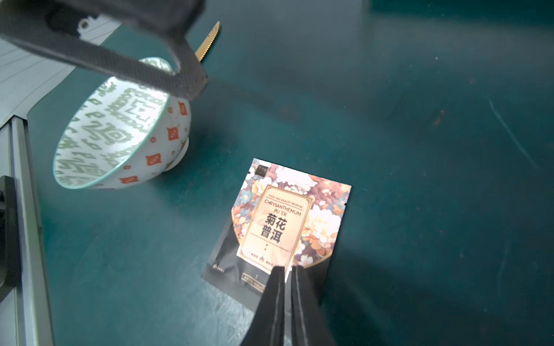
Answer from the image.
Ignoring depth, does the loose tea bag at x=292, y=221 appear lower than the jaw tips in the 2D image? no
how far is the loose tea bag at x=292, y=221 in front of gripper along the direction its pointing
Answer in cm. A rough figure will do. ~4 centimetres
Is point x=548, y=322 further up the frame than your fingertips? no
